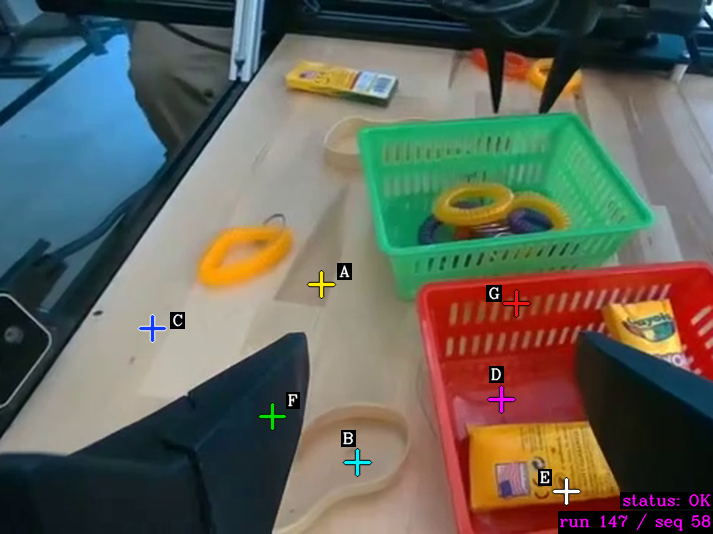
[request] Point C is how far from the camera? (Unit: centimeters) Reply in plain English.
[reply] Depth: 28.4 cm.
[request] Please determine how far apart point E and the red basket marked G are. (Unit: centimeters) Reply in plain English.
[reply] 8.6 cm or so.
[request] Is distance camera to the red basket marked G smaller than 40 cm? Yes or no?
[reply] Yes.
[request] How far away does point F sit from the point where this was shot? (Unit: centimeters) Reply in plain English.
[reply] Estimated at 8.3 cm.
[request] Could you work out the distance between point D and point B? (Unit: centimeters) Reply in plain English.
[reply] I get 7.9 cm.
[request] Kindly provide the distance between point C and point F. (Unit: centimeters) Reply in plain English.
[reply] That's roughly 22.4 cm.
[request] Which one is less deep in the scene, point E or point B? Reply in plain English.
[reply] point E
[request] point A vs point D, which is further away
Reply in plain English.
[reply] point A
